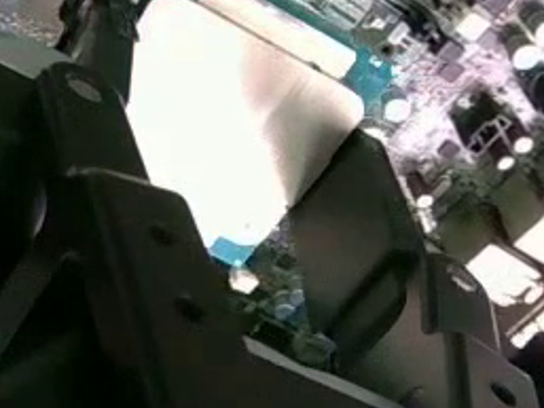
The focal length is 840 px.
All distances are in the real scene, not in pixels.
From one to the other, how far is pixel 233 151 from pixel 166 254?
0.07 m

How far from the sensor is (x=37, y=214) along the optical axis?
102mm

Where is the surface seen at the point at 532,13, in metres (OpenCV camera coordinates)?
(0.078, -0.058, 0.261)

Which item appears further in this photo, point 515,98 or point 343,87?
point 515,98

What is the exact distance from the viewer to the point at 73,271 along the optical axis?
0.289ft

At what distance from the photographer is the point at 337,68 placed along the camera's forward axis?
150 millimetres

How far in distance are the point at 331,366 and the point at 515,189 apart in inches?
6.88

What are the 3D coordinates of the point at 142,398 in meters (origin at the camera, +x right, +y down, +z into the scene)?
(-0.011, 0.016, 0.070)

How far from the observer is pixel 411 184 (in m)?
0.29

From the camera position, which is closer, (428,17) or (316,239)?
(316,239)

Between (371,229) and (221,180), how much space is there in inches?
1.30

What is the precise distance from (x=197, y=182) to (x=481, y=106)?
0.15 meters

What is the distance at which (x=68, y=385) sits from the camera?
0.07m

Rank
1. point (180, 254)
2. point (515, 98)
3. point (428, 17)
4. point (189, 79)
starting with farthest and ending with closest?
point (515, 98), point (428, 17), point (189, 79), point (180, 254)

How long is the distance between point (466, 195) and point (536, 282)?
36 mm

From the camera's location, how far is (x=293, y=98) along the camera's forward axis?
15.1cm

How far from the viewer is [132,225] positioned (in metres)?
0.09

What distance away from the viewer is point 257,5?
0.14m

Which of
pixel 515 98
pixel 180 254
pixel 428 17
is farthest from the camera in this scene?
pixel 515 98

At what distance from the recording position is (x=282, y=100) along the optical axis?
5.94 inches

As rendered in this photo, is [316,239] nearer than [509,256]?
Yes

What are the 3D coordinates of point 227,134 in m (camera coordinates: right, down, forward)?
(-0.008, -0.013, 0.154)

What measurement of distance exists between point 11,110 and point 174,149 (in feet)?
0.16
